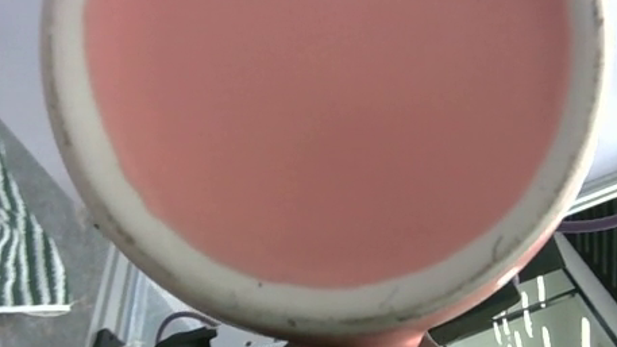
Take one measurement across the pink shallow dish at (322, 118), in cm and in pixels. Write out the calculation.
True size ≈ 6.2 cm
Opposite edges: (65, 156), (590, 156)
Size in the image = 590 - 65 = 525 px
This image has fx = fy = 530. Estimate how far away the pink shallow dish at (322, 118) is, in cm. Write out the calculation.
Distance from the camera = focal length · true size / size in the image = 530 · 6.2 / 525 = 6.3 cm
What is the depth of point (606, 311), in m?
4.06
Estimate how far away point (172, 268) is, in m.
0.06
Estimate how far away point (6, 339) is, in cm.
48.0
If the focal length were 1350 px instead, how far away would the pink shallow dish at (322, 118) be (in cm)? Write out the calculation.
Distance from the camera = focal length · true size / size in the image = 1350 · 6.2 / 525 = 15.9 cm
